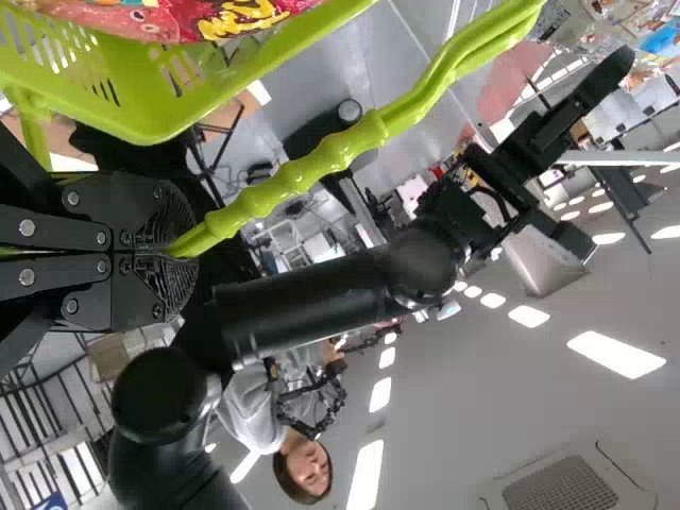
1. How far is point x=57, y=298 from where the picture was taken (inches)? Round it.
roughly 5 in
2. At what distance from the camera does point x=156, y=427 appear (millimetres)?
roughly 333 mm
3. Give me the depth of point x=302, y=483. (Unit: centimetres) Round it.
roughly 163 cm
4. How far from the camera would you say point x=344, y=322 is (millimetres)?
roughly 382 mm
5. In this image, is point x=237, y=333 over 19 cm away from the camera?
yep
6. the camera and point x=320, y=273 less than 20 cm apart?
nope
